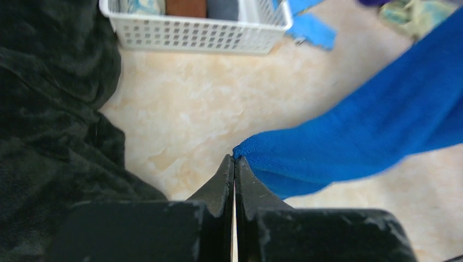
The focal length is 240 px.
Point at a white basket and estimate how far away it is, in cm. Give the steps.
Pixel: (164, 33)
Edge pixels: (113, 27), (290, 27)
Span in pixels = 290 − 113 = 177 px
Real span ≈ 27.6 cm
Depth = focal length × real span ÷ span in pixels = 240 × 27.6 ÷ 177 = 37.4 cm
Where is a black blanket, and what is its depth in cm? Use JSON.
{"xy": [61, 142], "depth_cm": 23.7}
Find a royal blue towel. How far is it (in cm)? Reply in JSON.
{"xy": [349, 144], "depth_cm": 30.1}
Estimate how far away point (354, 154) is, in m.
0.30
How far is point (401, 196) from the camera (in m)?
0.44
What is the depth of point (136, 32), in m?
0.36
